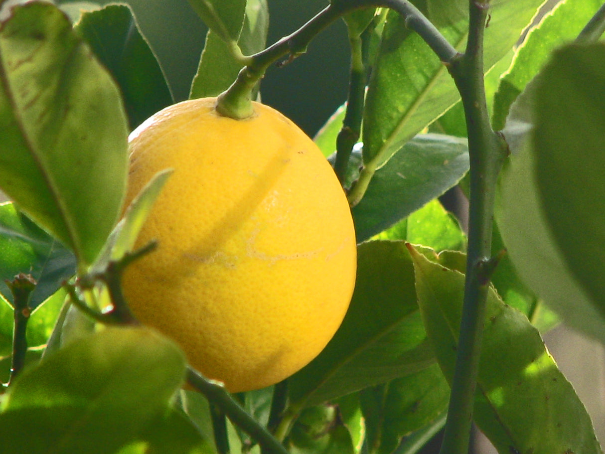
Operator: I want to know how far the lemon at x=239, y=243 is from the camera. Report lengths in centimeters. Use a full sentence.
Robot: In camera coordinates, the lemon at x=239, y=243 has a depth of 25.5 cm.
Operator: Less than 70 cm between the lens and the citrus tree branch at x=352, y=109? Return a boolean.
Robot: true
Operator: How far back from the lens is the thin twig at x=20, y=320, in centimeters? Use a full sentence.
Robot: The distance from the camera to the thin twig at x=20, y=320 is 25.8 cm.
